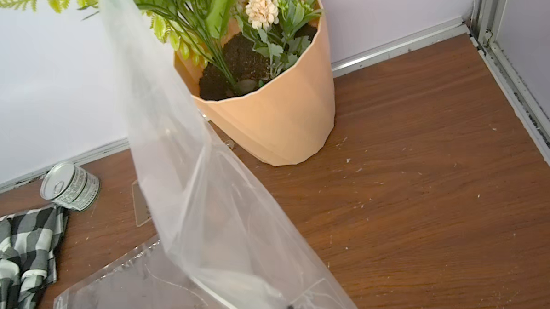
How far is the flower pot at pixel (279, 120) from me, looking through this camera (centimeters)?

I'd say 39.5 cm.

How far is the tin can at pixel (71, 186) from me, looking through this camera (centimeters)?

I'd say 58.6 cm.

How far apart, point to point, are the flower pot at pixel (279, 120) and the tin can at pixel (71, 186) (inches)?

That's roughly 17.5 in.

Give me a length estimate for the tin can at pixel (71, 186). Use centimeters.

10.5 cm or so.

